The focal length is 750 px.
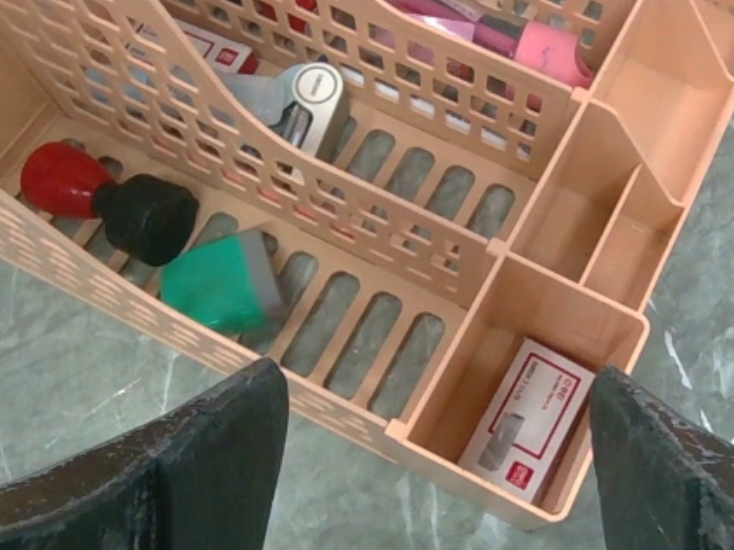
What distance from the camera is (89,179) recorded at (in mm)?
376

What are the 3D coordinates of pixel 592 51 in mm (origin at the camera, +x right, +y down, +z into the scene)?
(119, -119, 384)

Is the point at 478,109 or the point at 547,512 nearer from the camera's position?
the point at 547,512

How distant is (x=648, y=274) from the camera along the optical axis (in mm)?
329

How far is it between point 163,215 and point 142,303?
7.6 centimetres

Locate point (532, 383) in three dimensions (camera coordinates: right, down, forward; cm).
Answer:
(7.6, 5.0, 33.7)

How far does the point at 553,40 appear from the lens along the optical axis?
0.37 metres

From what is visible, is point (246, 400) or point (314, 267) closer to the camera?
point (246, 400)

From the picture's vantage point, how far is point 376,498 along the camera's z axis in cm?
34.2

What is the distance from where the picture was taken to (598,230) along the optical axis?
0.37 m

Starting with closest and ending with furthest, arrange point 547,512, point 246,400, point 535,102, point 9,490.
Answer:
point 9,490 < point 246,400 < point 547,512 < point 535,102

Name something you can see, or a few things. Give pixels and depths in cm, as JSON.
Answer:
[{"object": "white-and-red box", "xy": [527, 422], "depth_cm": 33.1}]

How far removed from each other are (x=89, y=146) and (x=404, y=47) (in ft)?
0.59

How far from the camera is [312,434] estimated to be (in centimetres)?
35.6

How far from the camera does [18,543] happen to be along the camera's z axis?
0.215ft

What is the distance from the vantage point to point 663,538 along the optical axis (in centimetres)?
8.9

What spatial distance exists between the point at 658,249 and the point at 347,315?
0.502 feet

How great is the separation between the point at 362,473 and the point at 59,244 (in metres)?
0.17
